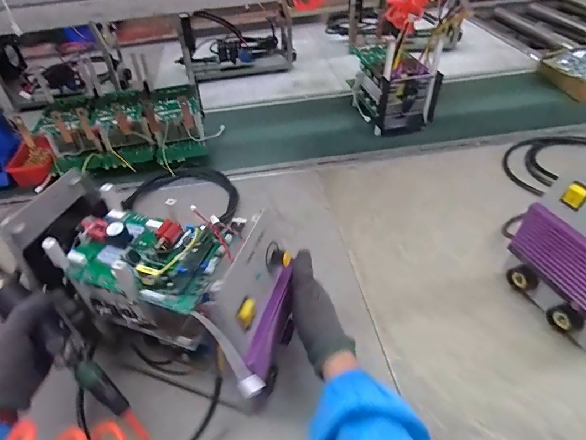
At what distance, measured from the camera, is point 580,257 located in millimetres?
504

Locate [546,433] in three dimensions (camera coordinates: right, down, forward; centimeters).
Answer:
(28.9, 24.4, 47.0)

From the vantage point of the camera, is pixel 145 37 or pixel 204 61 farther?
pixel 145 37

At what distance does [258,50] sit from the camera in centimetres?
132.3

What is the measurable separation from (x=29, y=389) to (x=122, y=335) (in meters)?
0.135

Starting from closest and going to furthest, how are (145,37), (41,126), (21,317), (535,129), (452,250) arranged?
(21,317), (452,250), (41,126), (535,129), (145,37)

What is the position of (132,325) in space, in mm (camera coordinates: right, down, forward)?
(-204, 133, 467)

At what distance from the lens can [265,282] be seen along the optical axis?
0.423 meters

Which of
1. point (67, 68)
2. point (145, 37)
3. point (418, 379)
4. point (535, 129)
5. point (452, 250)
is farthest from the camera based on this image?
point (145, 37)

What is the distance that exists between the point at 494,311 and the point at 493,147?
0.428 m

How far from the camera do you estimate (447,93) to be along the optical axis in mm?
1016

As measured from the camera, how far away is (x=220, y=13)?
3.928ft

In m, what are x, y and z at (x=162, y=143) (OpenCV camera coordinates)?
(-0.303, -0.176, 0.859)

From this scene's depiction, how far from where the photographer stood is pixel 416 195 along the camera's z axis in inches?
30.15

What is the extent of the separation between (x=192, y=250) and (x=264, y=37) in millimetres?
1201

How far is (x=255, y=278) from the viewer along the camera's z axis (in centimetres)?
40.6

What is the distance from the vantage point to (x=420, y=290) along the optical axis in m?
0.635

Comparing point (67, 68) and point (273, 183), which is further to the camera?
point (67, 68)

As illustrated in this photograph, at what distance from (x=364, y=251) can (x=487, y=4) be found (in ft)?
4.891

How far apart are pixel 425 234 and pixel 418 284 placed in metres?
0.105

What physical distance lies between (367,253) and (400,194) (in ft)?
0.523

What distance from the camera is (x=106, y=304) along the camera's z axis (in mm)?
468

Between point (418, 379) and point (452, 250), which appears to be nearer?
point (418, 379)
